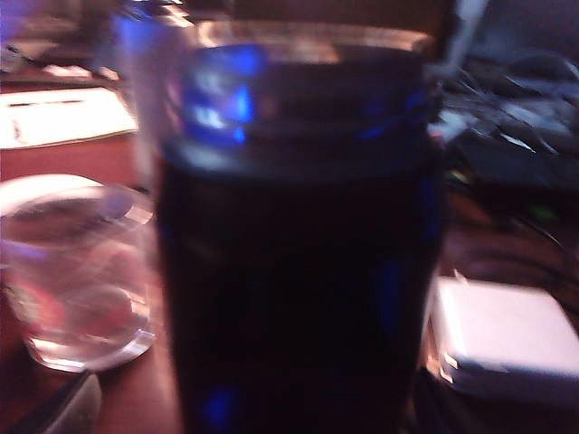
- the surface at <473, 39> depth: 108.6 cm
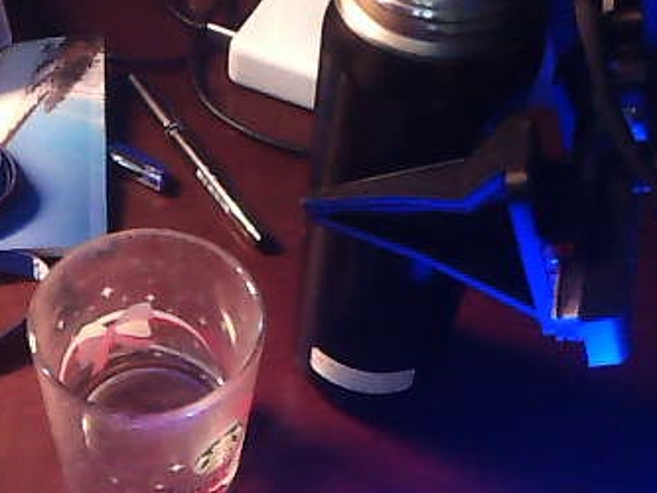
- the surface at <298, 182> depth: 46.9 cm
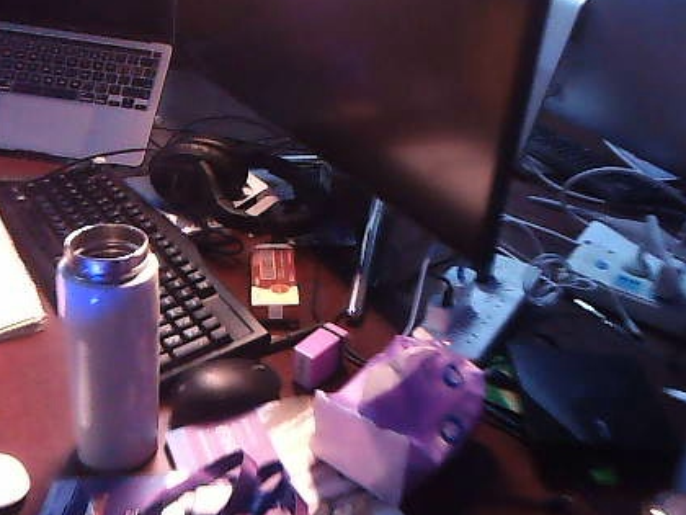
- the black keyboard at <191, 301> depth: 77.8 cm
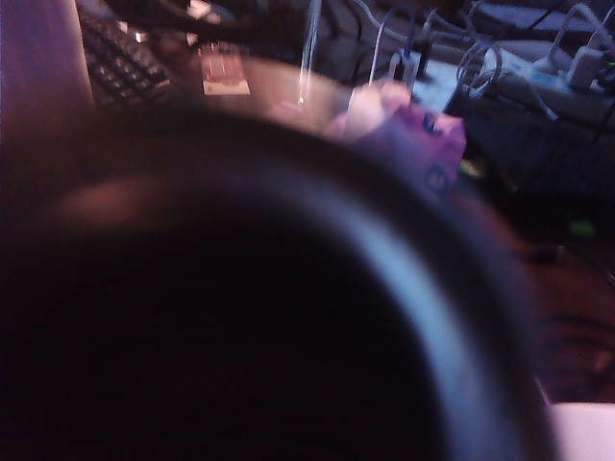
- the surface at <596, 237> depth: 37.6 cm
